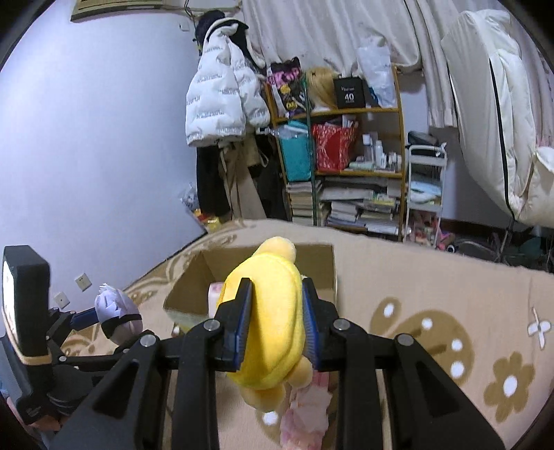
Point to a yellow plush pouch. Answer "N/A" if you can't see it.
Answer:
(x=274, y=312)
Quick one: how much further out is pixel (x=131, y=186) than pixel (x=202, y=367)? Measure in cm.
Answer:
99.7 cm
